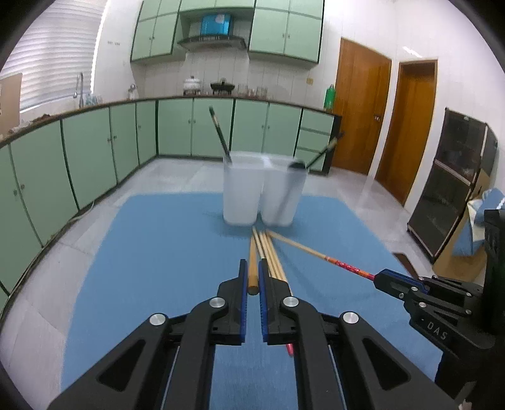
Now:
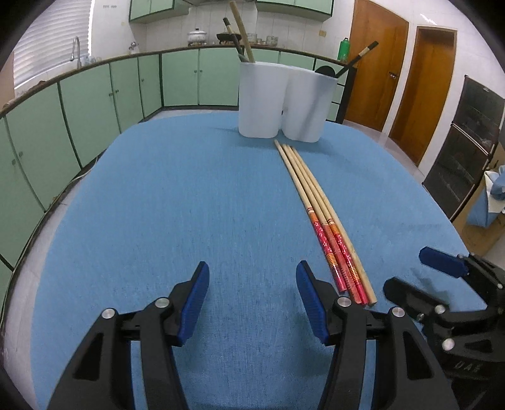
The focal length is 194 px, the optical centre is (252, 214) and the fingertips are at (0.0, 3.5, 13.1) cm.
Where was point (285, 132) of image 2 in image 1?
[263, 217]
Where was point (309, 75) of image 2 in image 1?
[282, 174]
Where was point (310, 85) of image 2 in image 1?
[282, 181]
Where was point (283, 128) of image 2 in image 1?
[261, 213]
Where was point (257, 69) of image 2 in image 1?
[235, 171]
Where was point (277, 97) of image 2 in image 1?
[254, 193]
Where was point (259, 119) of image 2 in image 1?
[239, 210]
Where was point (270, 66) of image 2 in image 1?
[246, 169]
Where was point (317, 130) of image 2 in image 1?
[290, 214]
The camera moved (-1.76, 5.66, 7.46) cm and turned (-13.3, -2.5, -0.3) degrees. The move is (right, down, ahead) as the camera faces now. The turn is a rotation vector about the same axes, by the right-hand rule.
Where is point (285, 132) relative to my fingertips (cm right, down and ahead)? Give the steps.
In image 1: (263, 217)
Lens distortion: too large to triangulate
Depth by eye ≈ 30.3 cm
Right of the camera ≈ 5.6 cm
Down from the camera ≈ -13.8 cm
From the fingertips = (right, down, depth) − fingertips = (5.6, -13.8, 30.3) − (0.0, 3.5, 13.1) = (5.6, -17.3, 17.2) cm
Between the fingers? no
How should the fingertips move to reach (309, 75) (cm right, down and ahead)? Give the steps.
In image 1: (282, 174)
Lens distortion: too large to triangulate
Depth by eye ≈ 21.2 cm
Right of the camera ≈ 8.1 cm
Down from the camera ≈ -19.5 cm
From the fingertips = (right, down, depth) − fingertips = (8.1, -19.5, 21.2) − (0.0, 3.5, 13.1) = (8.1, -23.0, 8.1) cm
Between the fingers? no
